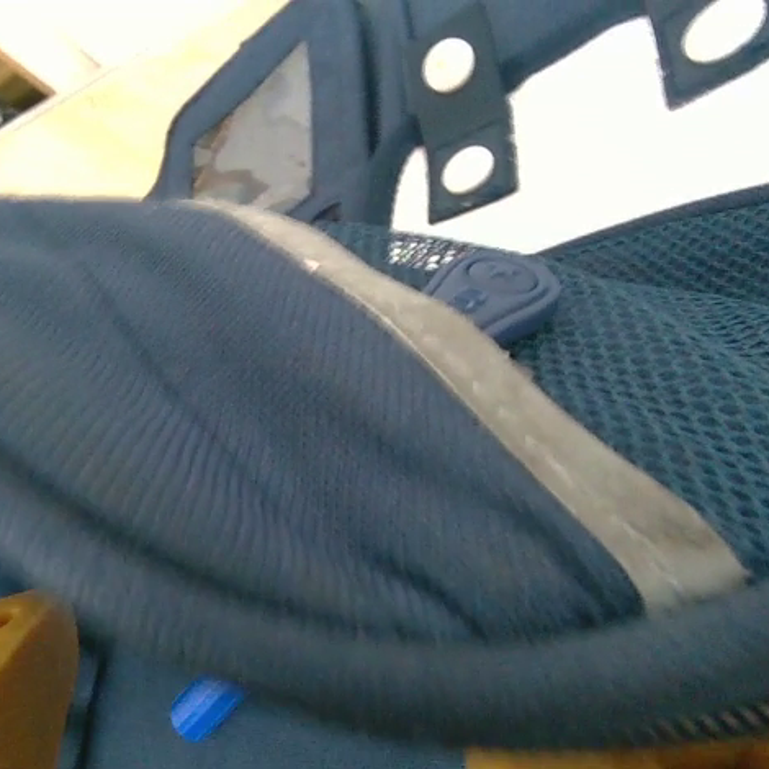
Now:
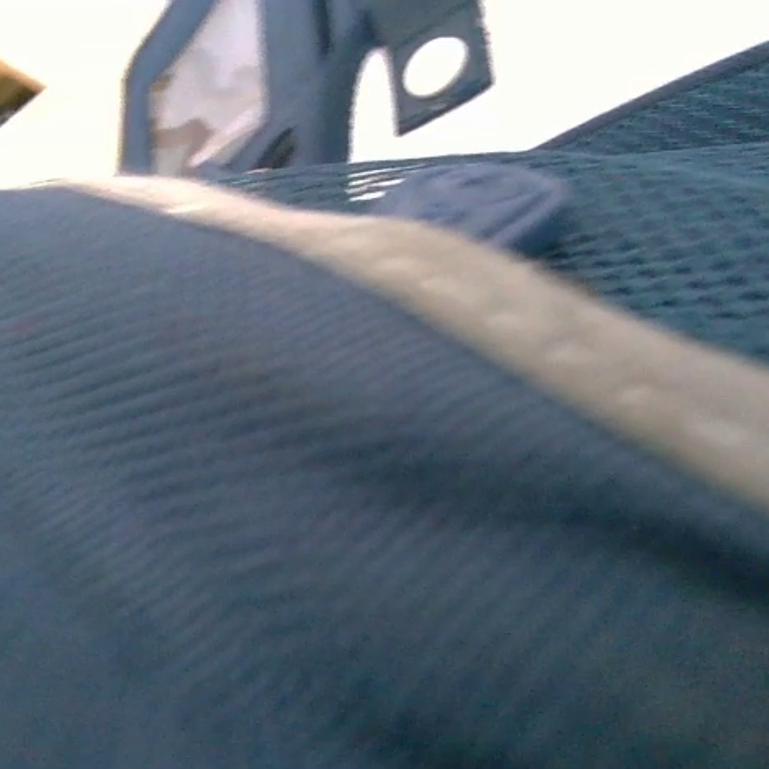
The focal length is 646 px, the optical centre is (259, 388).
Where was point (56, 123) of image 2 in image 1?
[62, 125]
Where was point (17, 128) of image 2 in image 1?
[22, 125]
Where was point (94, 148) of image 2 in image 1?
[96, 151]
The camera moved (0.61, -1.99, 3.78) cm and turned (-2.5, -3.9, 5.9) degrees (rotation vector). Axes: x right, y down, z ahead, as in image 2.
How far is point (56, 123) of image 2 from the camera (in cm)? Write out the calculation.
In image 1: (62, 125)
Lens distortion: small
With the camera's turn undone = (62, 125) rotated by (2.5, 3.9, -5.9) degrees = (79, 117)
Shift in x = 79 - 56 = 23 px
Pixels from centre = 79 - 259 = -180 px
Depth = (focal length · move right - pixels from centre · move ahead) / shift = (646 · 0.61 - (-180) · 3.78) / 23 = (394.06 - (-680.4)) / 23 = 1074.46 / 23 = 46.7 cm
